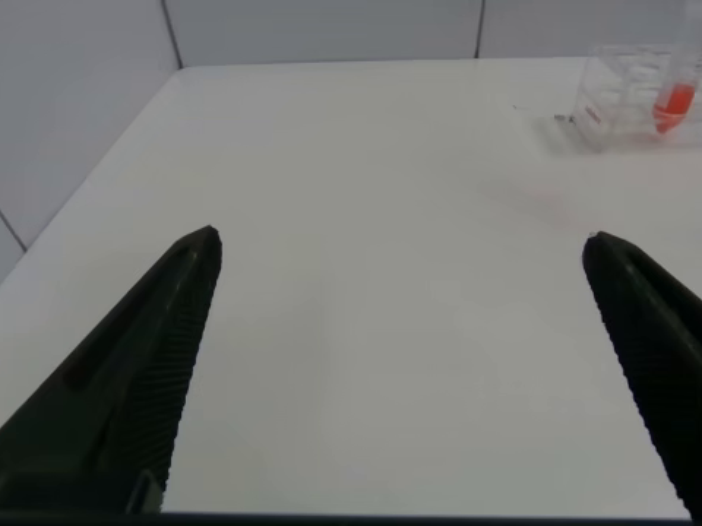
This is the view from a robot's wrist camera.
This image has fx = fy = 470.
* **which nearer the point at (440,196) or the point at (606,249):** the point at (606,249)
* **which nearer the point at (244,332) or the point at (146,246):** the point at (244,332)
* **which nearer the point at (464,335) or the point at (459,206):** the point at (464,335)
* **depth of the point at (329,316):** 0.301 metres
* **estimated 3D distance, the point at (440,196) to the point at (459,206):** 0.020 metres
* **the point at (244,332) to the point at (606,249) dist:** 0.231 metres
